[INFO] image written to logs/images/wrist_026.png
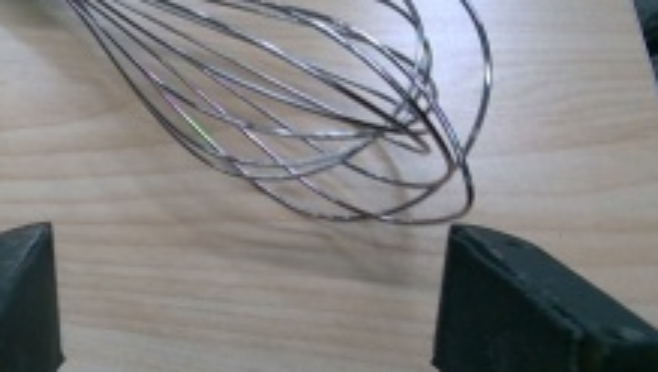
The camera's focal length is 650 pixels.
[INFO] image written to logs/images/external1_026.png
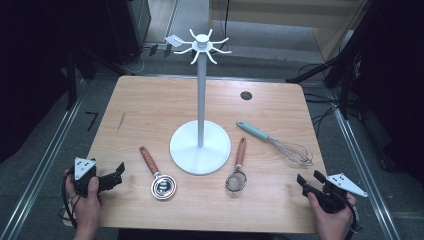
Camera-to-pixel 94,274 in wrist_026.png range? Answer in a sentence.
The depth at pixel 94,274 in wrist_026.png is 0.149 m.
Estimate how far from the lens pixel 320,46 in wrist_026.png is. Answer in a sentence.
Pixel 320,46 in wrist_026.png sits 0.220 m from the camera.
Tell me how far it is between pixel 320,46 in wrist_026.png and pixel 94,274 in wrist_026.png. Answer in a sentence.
Measured point to point, pixel 320,46 in wrist_026.png and pixel 94,274 in wrist_026.png are 0.110 m apart.
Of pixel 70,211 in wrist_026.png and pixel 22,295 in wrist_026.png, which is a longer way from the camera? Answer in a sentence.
Of the two, pixel 70,211 in wrist_026.png and pixel 22,295 in wrist_026.png, the farther is pixel 70,211 in wrist_026.png.
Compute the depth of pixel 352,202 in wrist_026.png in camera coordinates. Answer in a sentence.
Relative to the camera, pixel 352,202 in wrist_026.png sits at a depth of 0.170 m.
